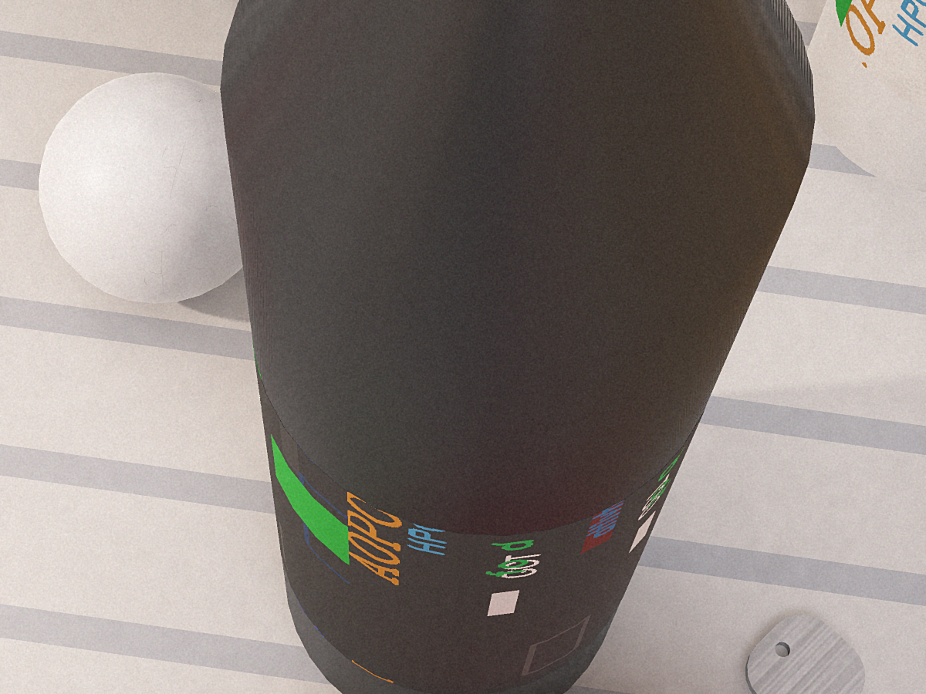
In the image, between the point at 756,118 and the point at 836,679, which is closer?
the point at 756,118

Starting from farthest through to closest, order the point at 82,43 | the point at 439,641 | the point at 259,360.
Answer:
the point at 82,43, the point at 439,641, the point at 259,360

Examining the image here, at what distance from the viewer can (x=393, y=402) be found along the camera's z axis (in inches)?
10.78

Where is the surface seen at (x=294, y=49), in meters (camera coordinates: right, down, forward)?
(-0.023, -0.040, 0.244)

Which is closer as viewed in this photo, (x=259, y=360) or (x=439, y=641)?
(x=259, y=360)

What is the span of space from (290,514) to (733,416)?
0.558 feet

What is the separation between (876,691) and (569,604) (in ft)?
0.439

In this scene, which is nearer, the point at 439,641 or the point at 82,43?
the point at 439,641

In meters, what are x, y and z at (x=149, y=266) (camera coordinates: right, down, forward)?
(-0.081, -0.021, 0.464)

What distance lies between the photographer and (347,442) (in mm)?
299

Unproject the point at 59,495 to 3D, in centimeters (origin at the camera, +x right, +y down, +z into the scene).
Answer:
(-10.7, 4.0, 48.1)

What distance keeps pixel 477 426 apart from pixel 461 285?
0.037m

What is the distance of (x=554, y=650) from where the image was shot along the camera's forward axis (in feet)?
1.330

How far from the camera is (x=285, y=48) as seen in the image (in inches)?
9.67

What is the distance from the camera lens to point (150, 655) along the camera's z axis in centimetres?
46.4

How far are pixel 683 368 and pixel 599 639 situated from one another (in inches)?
7.15

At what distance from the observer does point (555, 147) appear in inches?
9.01

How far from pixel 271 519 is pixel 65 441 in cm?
6.0

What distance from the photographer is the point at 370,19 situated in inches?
9.01

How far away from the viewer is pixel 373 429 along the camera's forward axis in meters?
0.287

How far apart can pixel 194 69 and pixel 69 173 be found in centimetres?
9.0

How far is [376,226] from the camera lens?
24.2cm

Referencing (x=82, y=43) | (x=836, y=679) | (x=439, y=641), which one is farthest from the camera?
(x=82, y=43)
